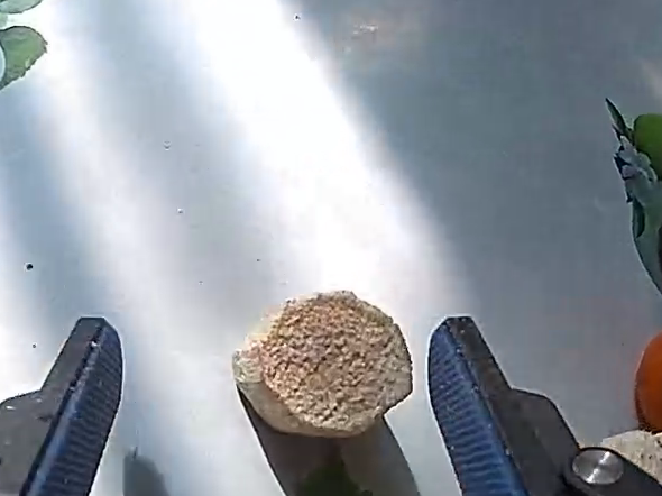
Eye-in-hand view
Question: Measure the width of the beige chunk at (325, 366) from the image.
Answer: around 0.033 m

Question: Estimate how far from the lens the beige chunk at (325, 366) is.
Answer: around 0.129 m

